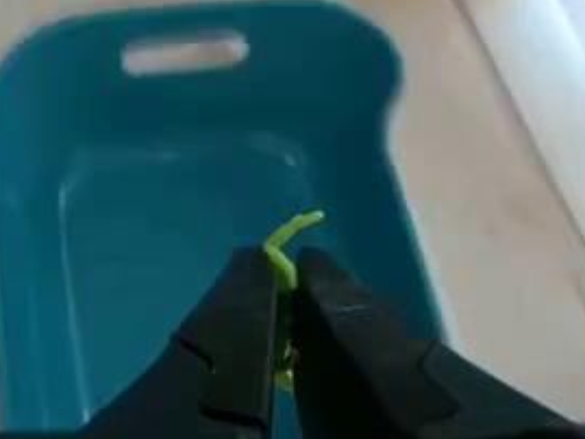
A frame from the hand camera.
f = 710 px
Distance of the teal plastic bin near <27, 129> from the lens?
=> 6.6in or so.
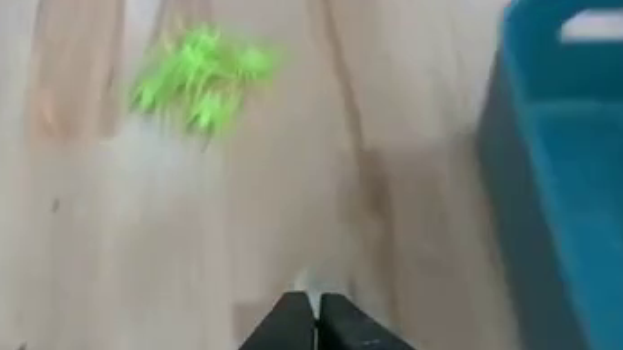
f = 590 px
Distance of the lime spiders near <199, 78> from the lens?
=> 10.4in or so.
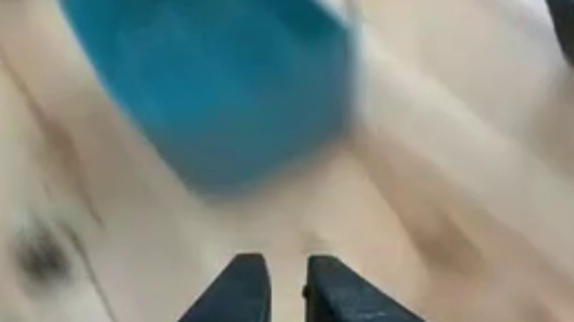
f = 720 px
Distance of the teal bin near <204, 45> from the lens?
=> 14.0in or so.
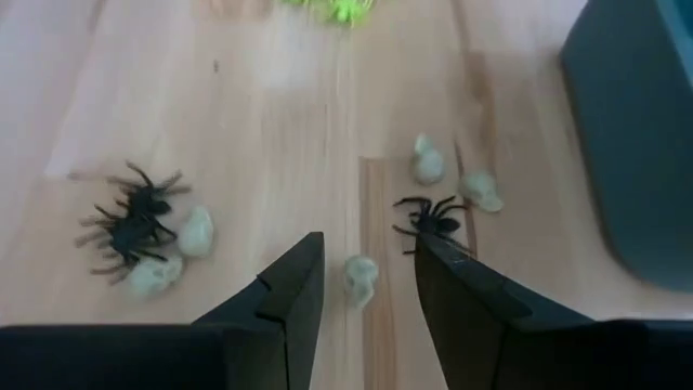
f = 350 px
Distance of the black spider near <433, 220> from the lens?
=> 5.6in or so.
